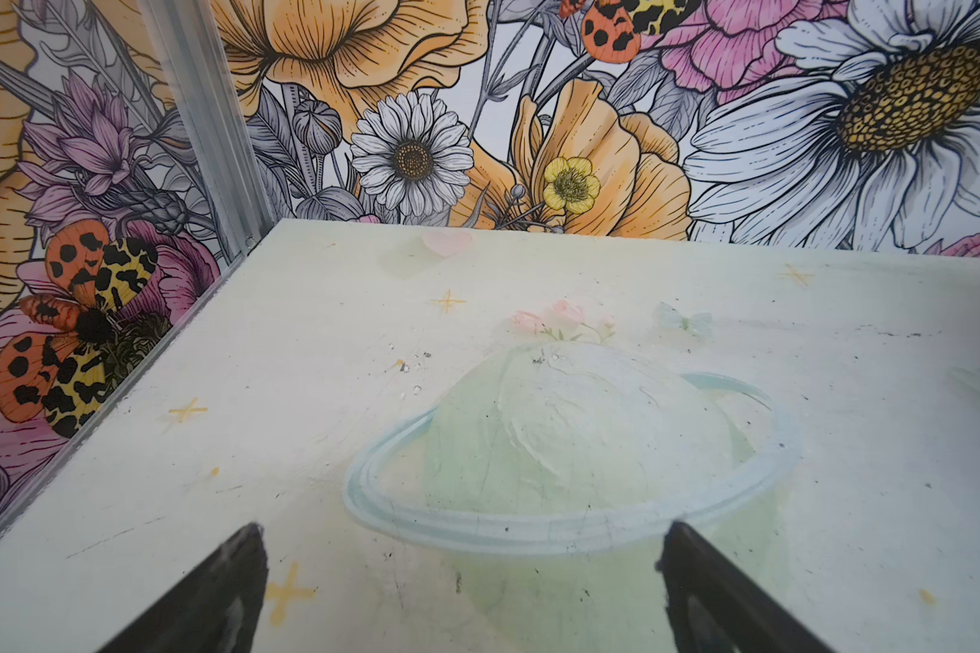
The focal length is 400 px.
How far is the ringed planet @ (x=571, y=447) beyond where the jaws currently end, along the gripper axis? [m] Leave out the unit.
0.12
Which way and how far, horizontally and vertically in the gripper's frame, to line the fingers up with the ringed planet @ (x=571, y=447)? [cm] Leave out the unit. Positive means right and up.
6, -8
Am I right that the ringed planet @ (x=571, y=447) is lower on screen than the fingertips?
no
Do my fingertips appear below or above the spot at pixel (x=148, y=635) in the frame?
above
